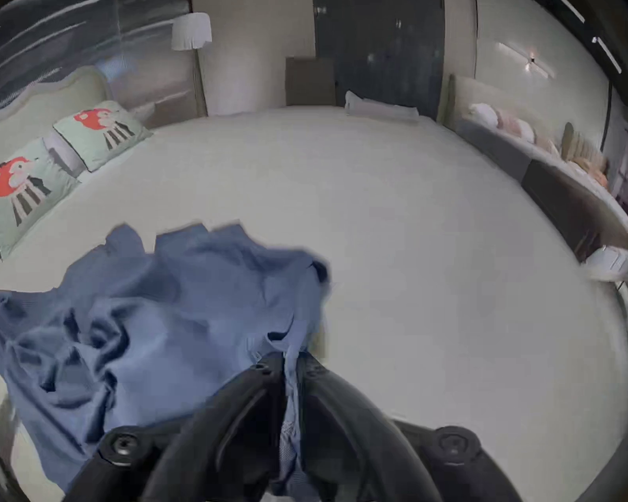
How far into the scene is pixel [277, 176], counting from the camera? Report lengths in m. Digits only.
0.361
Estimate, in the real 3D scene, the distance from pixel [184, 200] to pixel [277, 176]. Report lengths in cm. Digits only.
15.9
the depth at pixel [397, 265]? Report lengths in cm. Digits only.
21.9
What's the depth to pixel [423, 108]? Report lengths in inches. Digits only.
84.4
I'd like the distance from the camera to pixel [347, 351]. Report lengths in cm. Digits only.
15.5
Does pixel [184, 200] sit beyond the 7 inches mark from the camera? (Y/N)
Y
